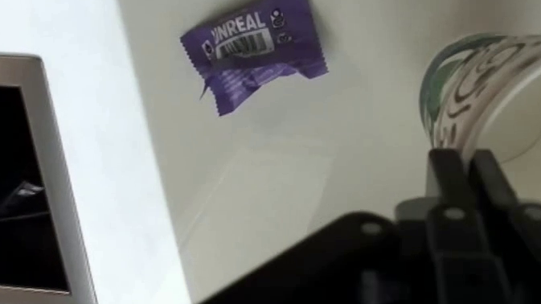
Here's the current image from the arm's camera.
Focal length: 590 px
Q1. How long is the sachet, as best you can tell?
A) 7 cm
B) 15 cm
A1. A

Q2. how far away is the sachet from the camera in this shot
A) 111 cm
B) 58 cm
C) 30 cm
A2. C

Q3. Determine whether the sachet is narrower than 9.9 cm.
A) No
B) Yes
A3. B

